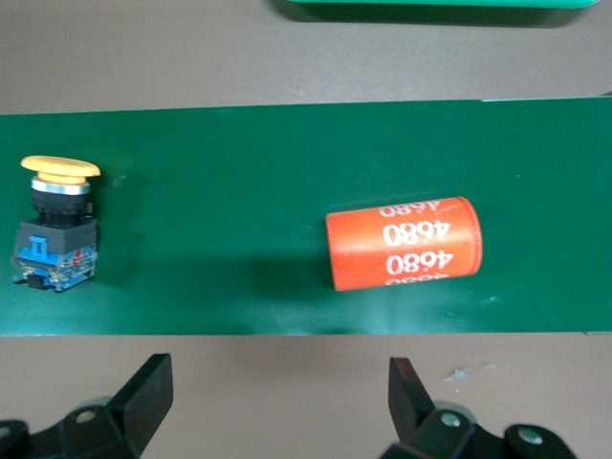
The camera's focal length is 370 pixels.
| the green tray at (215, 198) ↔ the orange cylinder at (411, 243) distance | 12.4 cm |
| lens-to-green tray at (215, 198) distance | 23.8 cm |
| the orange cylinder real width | 4.6 cm |
